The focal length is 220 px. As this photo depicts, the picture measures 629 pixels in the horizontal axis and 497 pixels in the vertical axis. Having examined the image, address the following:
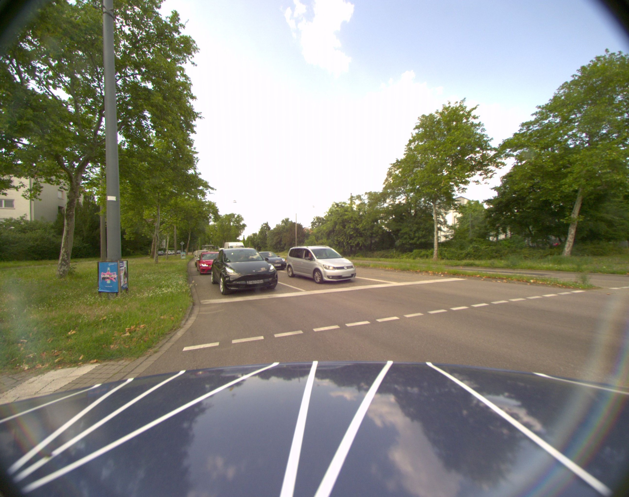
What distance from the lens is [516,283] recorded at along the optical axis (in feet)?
27.9

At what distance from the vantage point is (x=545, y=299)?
21.4 feet

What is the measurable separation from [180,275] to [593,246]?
36.0 metres

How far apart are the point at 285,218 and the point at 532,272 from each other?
6336cm

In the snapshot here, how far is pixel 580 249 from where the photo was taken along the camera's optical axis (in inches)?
826

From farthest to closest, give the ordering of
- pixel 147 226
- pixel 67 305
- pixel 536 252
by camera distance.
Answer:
pixel 147 226
pixel 536 252
pixel 67 305

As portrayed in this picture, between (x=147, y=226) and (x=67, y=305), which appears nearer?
(x=67, y=305)

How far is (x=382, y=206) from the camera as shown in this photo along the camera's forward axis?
27303 mm

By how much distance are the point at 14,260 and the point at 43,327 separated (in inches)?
1330

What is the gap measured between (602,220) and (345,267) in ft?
112

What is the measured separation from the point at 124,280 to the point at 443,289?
35.5 ft

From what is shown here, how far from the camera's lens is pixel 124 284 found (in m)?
6.86

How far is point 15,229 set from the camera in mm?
27695

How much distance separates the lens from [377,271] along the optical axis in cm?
1415

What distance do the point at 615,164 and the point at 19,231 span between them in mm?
57235

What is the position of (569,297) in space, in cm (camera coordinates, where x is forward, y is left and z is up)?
(670, -770, -141)

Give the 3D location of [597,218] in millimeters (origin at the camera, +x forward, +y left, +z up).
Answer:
(25680, -32787, 3827)

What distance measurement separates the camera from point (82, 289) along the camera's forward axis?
8.75m

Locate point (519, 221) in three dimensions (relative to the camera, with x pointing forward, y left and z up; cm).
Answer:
(2298, -2124, 308)

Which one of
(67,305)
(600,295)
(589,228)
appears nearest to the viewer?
(67,305)

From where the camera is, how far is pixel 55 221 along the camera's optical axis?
3551cm
